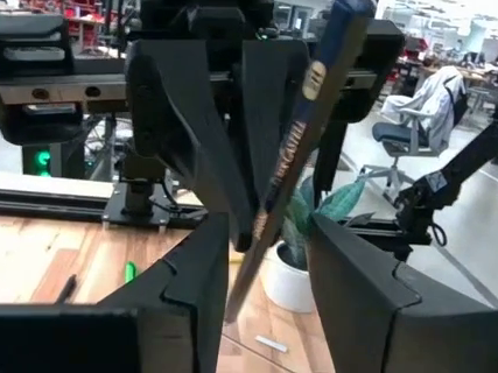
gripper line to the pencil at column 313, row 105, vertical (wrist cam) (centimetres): 4 up
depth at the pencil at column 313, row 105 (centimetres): 7
